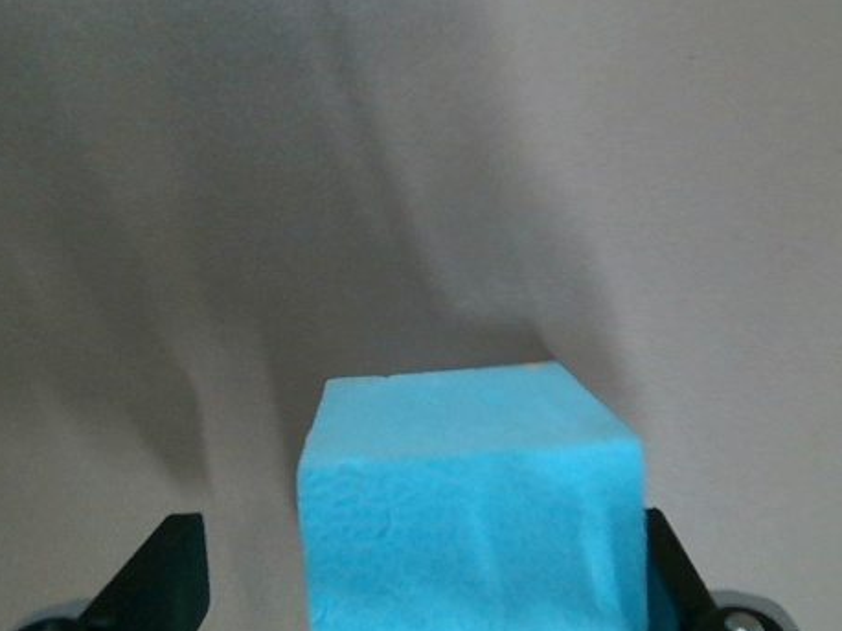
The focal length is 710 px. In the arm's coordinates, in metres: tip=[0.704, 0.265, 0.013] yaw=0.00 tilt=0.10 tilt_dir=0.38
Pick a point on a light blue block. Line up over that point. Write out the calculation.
Light blue block: at (471, 536)
Where the gripper would land: (417, 519)
Offset right in the picture ≈ 0.008 m
Offset up in the picture ≈ 0.018 m, after correcting for the viewing angle (in raw pixels, the point is below the landing spot)
Picture right, in the arm's axes = (cos(yaw), sin(yaw)) = (cos(0.00), sin(0.00)) = (1.000, 0.000)
Picture up, in the arm's axes = (-sin(yaw), cos(yaw)) = (0.000, 1.000)
Move = offset right × picture right + offset up × picture up = 0.008 × (1.000, 0.000) + 0.018 × (0.000, 1.000) = (0.008, 0.018) m
Goal = tip + move = (0.704, 0.265) + (0.008, 0.018) = (0.712, 0.283) m
Length of the move = √(0.008² + 0.018²) = 0.01970 m
Lined up before the move (within 0.02 m)? 0.01970 < 0.02, so yes
